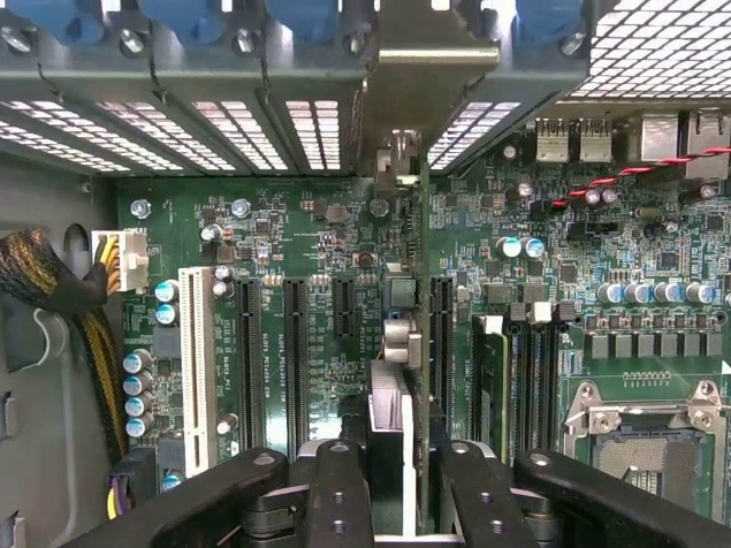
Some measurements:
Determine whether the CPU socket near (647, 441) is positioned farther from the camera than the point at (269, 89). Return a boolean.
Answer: True
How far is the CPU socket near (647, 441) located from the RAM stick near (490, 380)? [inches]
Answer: 3.4in
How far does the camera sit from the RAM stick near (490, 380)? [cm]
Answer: 18.0cm
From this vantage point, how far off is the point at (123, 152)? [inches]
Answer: 5.7in
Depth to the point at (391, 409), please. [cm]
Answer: 12.2cm
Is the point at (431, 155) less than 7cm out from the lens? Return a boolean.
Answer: False
